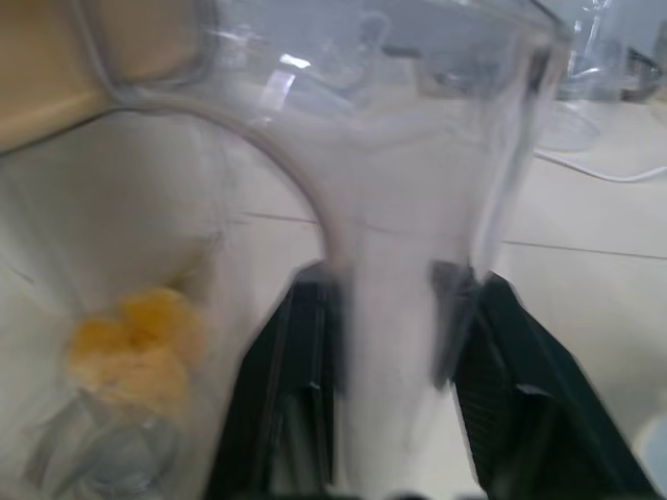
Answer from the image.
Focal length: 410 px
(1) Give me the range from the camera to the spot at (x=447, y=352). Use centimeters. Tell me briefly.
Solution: The spot at (x=447, y=352) has a depth from the camera of 7.4 centimeters.
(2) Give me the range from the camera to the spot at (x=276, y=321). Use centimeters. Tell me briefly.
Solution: The spot at (x=276, y=321) has a depth from the camera of 7.0 centimeters.
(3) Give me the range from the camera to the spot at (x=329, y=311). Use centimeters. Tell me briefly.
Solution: The spot at (x=329, y=311) has a depth from the camera of 7.3 centimeters.
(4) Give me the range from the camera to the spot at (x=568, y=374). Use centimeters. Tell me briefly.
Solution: The spot at (x=568, y=374) has a depth from the camera of 6.4 centimeters.
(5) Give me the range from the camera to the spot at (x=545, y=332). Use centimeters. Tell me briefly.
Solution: The spot at (x=545, y=332) has a depth from the camera of 7.2 centimeters.
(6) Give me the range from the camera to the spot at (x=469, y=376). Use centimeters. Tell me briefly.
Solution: The spot at (x=469, y=376) has a depth from the camera of 7.3 centimeters.
